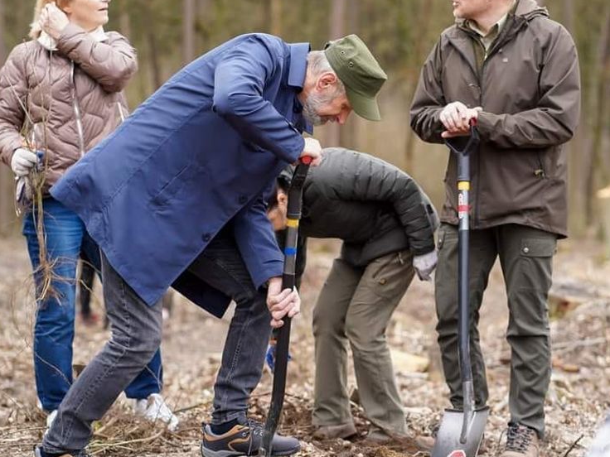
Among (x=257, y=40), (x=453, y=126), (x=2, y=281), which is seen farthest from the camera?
(x=2, y=281)

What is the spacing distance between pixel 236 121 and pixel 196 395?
327 cm

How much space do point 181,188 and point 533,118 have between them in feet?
5.84

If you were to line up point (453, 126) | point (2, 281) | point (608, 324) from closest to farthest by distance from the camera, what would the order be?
point (453, 126) → point (608, 324) → point (2, 281)

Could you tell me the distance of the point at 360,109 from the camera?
444cm

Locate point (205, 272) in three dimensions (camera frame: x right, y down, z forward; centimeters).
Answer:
(-42, 19, 467)

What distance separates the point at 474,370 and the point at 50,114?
2.45 meters

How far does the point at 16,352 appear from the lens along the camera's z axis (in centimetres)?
838

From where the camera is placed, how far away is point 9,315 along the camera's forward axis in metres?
9.91

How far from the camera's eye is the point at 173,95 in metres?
4.36

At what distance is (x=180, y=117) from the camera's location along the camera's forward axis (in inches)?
170

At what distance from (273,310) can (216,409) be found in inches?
24.7

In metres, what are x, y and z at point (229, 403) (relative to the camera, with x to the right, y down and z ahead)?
(-0.33, 0.76, 4.84)

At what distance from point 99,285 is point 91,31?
6.17 metres

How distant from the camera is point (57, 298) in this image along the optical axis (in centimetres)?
531

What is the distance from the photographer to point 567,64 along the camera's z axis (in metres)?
5.26

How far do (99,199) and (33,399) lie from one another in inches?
103

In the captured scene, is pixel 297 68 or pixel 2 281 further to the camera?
pixel 2 281

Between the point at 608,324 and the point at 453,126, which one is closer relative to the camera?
the point at 453,126

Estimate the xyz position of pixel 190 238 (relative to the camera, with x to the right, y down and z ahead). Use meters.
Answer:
(-0.45, 0.04, 4.37)

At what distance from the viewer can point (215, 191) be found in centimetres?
438

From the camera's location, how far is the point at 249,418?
5246 millimetres

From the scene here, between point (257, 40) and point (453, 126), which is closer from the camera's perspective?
point (257, 40)
